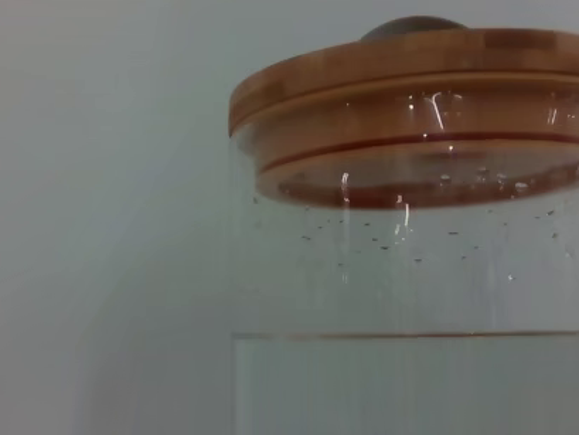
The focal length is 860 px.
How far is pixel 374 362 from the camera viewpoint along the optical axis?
0.28 metres

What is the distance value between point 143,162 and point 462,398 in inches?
9.16

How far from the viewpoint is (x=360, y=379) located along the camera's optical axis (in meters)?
0.28

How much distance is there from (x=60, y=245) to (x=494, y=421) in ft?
0.80

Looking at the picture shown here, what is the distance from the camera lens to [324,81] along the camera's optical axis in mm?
278

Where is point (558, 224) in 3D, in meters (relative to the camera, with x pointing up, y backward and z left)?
(-0.003, -0.304, -0.091)

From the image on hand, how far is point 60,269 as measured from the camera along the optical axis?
1.401 feet

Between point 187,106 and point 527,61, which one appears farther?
point 187,106

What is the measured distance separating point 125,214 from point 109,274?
3.2cm

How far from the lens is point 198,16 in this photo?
1.541 feet

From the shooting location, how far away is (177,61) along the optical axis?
0.46 m

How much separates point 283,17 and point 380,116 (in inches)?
8.93

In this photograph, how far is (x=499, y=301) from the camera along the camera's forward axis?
0.29m

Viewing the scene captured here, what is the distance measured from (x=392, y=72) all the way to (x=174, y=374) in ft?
0.74

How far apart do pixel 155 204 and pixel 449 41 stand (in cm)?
22.1

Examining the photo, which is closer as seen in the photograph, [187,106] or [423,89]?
[423,89]

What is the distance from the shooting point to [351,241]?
11.75 inches

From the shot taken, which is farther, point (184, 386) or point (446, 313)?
point (184, 386)

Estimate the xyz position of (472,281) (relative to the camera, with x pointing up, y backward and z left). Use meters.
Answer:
(-0.021, -0.292, -0.060)

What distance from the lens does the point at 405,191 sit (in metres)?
0.29

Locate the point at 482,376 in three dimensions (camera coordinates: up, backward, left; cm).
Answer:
(-5.0, -27.5, -6.0)
